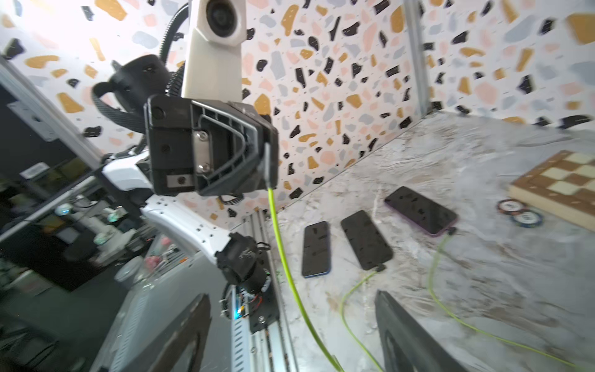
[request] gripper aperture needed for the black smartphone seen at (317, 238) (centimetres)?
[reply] 6.8 cm
